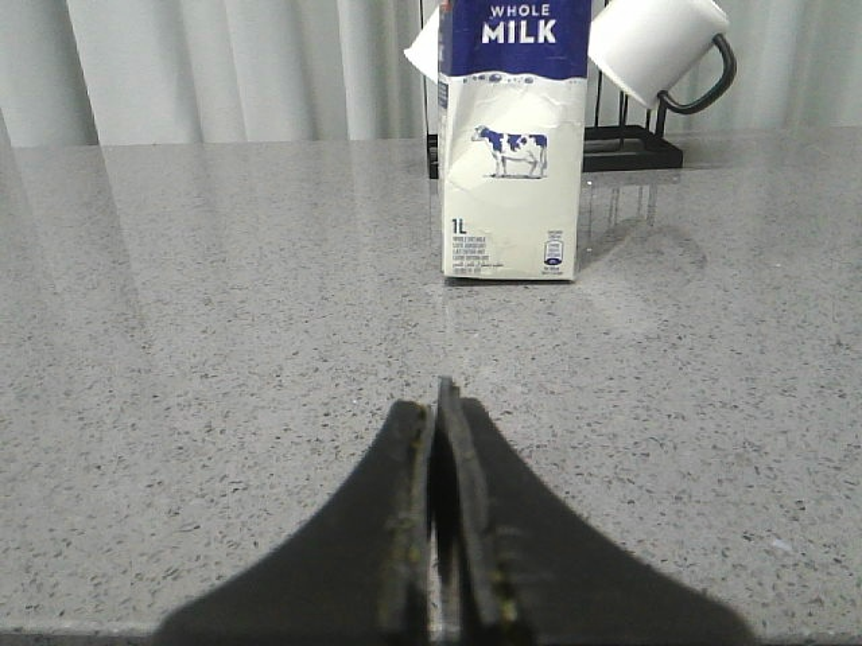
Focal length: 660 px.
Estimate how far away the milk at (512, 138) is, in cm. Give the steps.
Real span: about 7.4 cm
Opposite edges: (438, 136), (582, 140)
Span in pixels = sqrt((582 - 438)^2 + (140 - 136)^2) = 144 px
Depth = focal length * real span / span in pixels = 660 * 7.4 / 144 = 33.9 cm
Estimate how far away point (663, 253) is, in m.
0.408
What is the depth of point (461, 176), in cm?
34.7
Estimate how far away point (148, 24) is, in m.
0.716
